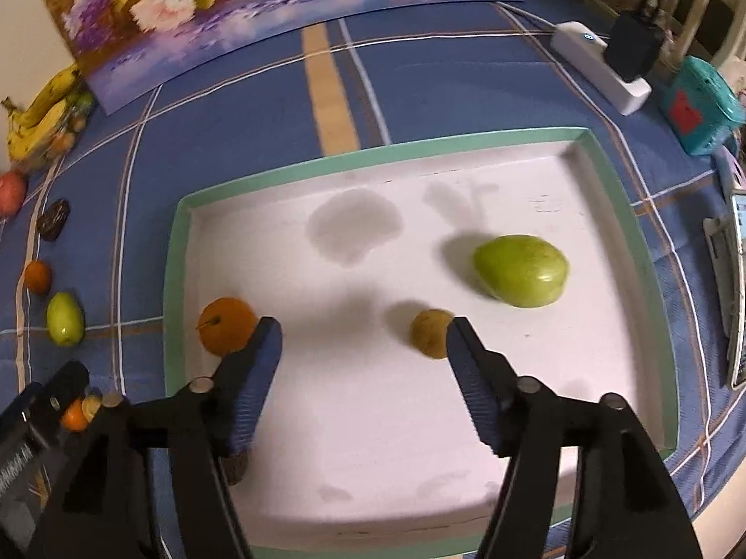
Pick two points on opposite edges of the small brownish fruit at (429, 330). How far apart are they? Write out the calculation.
True size ≈ 2.5 cm
Edge pixels: (425, 356), (433, 308)
Size in the image = √((433 - 425)² + (356 - 308)²) = 49 px
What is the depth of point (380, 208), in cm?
19.7
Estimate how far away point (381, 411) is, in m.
0.15
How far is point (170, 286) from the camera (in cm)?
16.9
